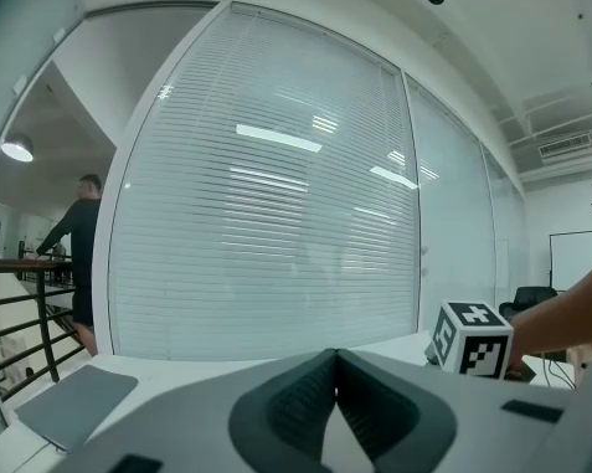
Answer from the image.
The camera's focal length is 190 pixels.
- How far is the surface at (428,157) from the surface at (281,109)?
- The distance separating the surface at (428,157) and the surface at (281,109) is roughly 784 millimetres.
- Seen from the camera, which is farther off, the surface at (192,154) or the surface at (466,107)?
- Comparing how far the surface at (192,154) and the surface at (466,107) are from the camera, the farther is the surface at (466,107).
- how far between the surface at (498,273) and the surface at (466,107)
- Between the surface at (498,273) and the surface at (466,107), the distance is 1625 millimetres.
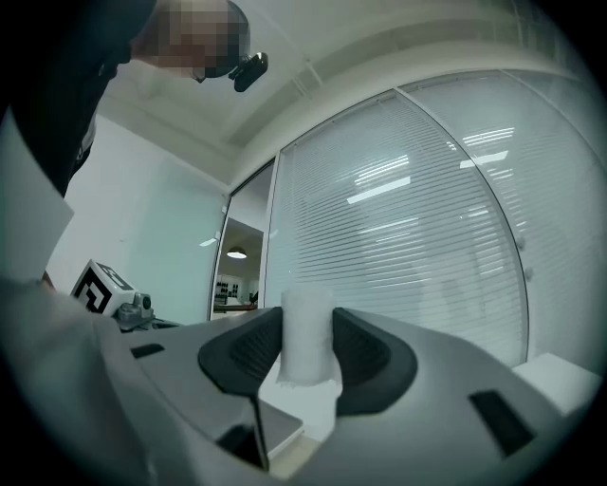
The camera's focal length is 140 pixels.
- How far is the surface at (408,205) from the surface at (310,215)?
- The distance separating the surface at (408,205) and the surface at (310,215) is roughly 442 millimetres.
- Seen from the camera, which is farther off, the surface at (391,206) or the surface at (193,140)?
- Comparing how far the surface at (391,206) and the surface at (193,140) are from the camera, the farther is the surface at (193,140).
- how far between the surface at (368,118) and the surface at (193,140)
- Between the surface at (368,118) and the surface at (193,140), the distance is 2369 millimetres.
